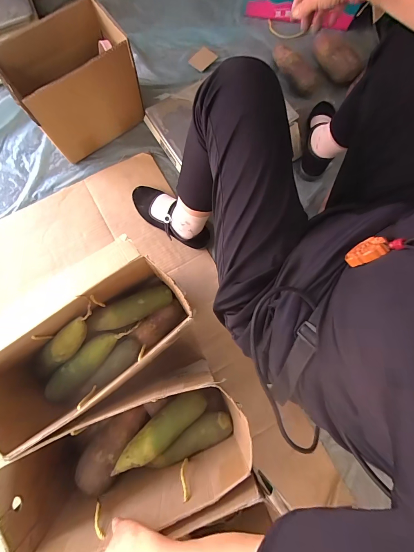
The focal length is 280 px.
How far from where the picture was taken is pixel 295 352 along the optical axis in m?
0.356

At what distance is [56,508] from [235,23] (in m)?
1.339

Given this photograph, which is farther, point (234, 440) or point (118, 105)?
point (118, 105)

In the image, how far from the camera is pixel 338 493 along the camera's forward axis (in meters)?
0.709

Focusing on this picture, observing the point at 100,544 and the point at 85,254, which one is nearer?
the point at 100,544

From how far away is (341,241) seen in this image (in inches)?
13.06

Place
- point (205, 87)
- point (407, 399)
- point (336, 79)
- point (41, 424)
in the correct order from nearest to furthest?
point (407, 399) → point (205, 87) → point (41, 424) → point (336, 79)

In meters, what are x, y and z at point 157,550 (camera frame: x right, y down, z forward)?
(-0.059, 0.309, 0.350)

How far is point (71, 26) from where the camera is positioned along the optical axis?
56.4 centimetres

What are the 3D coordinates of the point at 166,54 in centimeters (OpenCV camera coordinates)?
(-13.0, -69.8, 82.7)

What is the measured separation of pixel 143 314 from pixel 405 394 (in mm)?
506

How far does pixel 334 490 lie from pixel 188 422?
398 millimetres

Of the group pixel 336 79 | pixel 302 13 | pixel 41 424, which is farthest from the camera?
pixel 336 79

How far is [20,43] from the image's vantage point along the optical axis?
544 millimetres

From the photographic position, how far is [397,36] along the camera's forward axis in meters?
0.397

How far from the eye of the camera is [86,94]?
1.925 feet

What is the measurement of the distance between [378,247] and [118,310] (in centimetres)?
48.6

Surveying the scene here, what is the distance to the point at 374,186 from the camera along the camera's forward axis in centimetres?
44.5

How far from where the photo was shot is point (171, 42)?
83.0 cm

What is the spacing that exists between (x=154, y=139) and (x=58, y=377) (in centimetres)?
64.9

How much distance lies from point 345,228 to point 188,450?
49.7 centimetres

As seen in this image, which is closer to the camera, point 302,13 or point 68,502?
point 302,13

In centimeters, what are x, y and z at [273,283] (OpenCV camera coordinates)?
(8.4, 0.7, 38.1)
